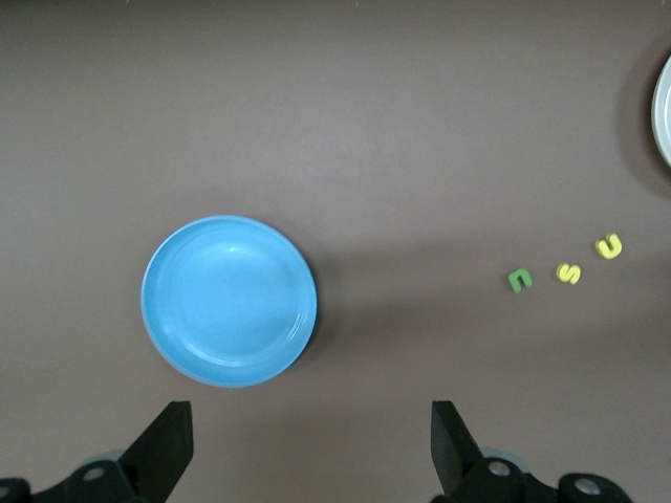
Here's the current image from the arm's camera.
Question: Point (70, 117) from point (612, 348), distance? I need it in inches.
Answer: Roughly 27.1 inches in a straight line.

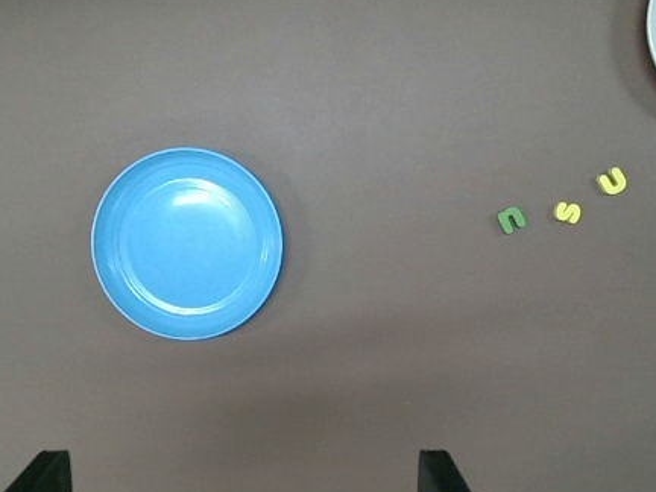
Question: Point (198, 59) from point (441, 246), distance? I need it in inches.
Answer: Roughly 12.6 inches in a straight line.

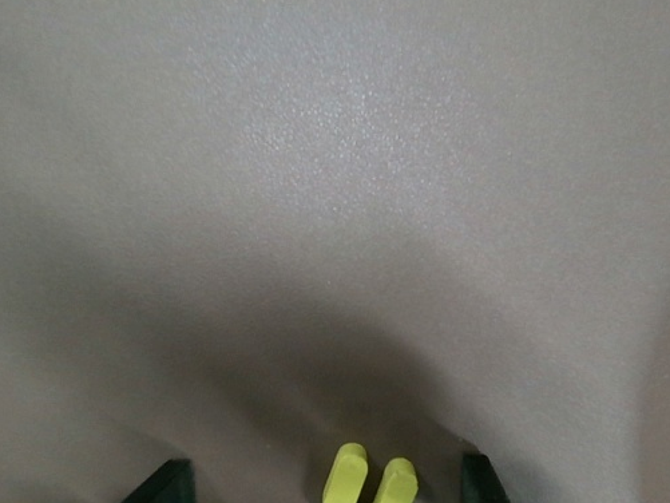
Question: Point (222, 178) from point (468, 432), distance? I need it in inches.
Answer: Roughly 3.9 inches in a straight line.

